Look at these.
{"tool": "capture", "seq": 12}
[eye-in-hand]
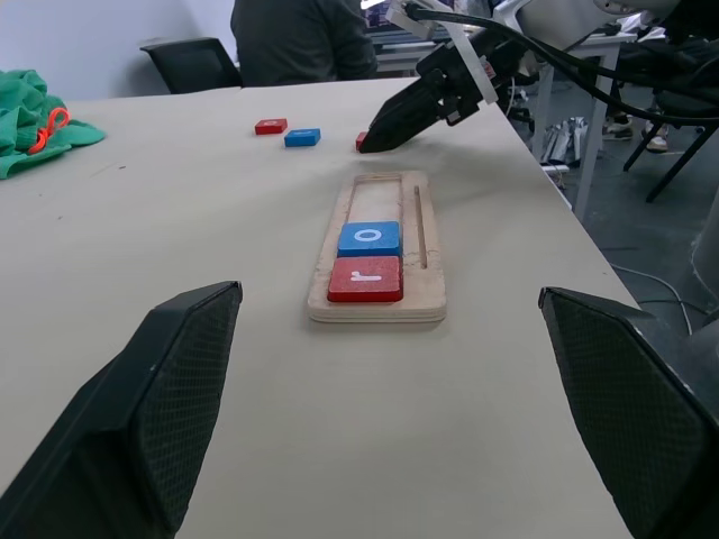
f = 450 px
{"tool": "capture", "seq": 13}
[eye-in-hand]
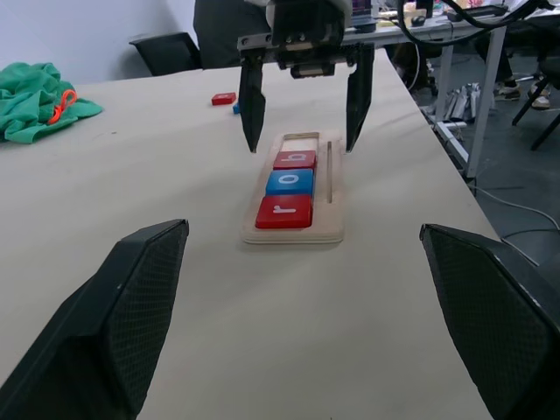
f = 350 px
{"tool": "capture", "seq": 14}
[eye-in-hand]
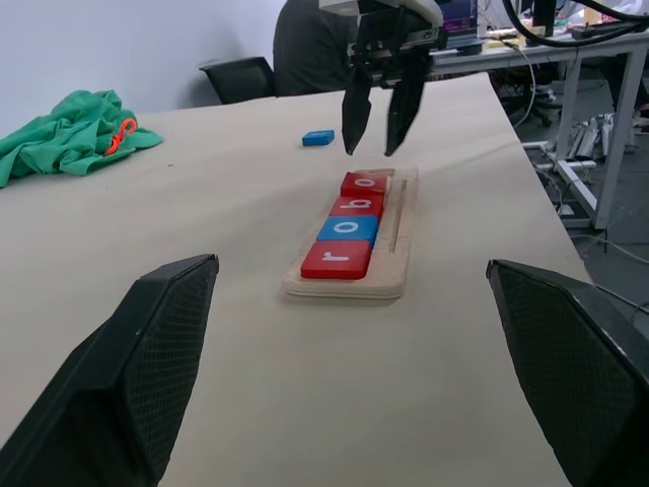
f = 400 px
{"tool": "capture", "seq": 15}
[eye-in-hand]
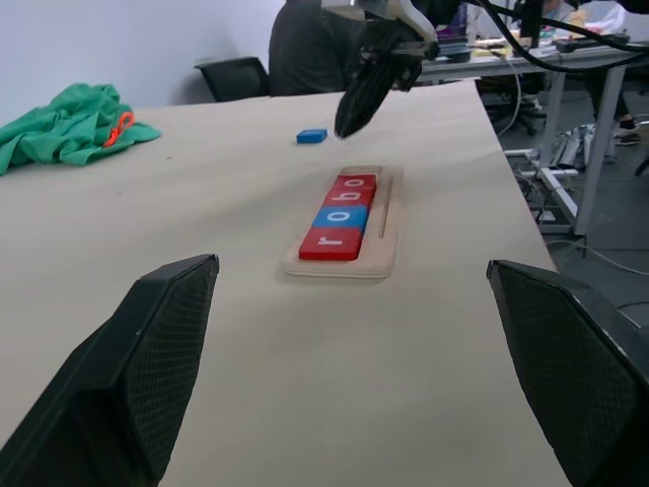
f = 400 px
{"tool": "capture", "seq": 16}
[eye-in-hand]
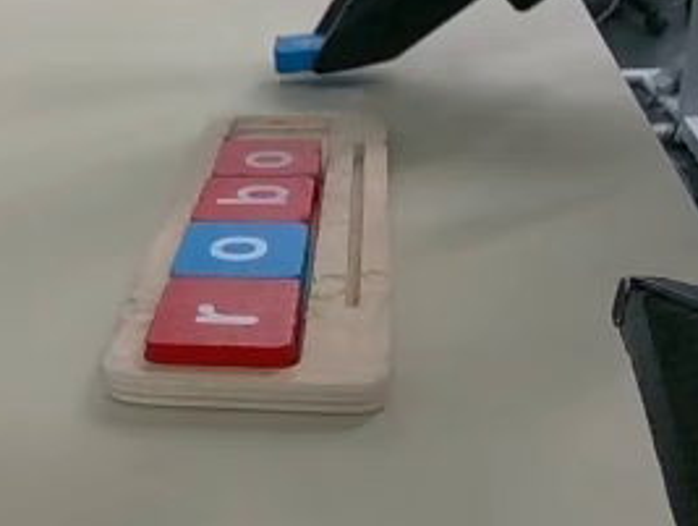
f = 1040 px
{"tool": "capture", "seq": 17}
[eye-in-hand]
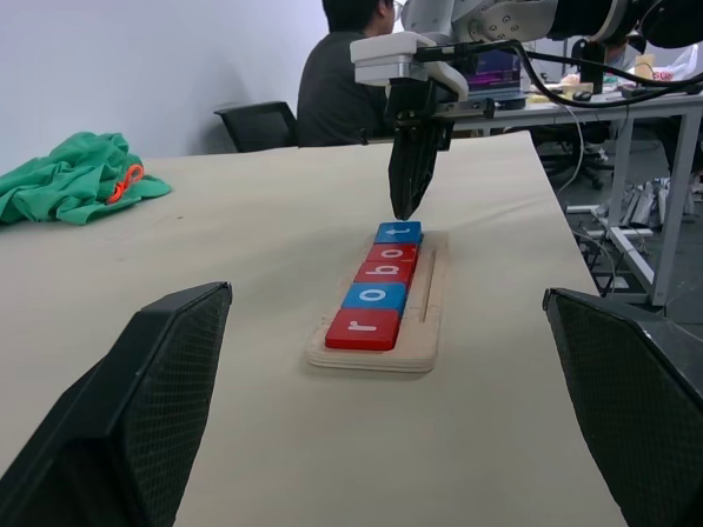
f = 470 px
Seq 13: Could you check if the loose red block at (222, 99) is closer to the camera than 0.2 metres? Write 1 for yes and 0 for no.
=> 0
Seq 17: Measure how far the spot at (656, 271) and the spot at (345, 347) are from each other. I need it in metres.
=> 1.513
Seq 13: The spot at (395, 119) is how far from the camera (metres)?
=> 0.352
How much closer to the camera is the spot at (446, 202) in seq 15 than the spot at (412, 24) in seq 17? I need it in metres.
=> 0.052
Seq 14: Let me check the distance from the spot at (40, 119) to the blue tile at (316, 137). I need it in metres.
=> 0.396
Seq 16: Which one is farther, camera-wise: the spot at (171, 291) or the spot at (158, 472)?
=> spot at (171, 291)
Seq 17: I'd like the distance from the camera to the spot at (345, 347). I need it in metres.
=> 0.212
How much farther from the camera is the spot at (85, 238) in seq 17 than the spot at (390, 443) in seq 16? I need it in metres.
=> 0.253
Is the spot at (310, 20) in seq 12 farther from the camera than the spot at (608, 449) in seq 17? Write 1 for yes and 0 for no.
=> 1
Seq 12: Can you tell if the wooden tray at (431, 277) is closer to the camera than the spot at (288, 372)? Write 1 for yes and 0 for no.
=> 0
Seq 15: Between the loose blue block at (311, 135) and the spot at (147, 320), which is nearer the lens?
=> spot at (147, 320)
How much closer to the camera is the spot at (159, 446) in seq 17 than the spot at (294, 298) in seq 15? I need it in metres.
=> 0.142
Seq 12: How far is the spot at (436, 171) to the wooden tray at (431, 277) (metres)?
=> 0.152
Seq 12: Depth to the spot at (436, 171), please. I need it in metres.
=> 0.329
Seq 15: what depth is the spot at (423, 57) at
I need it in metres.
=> 0.298
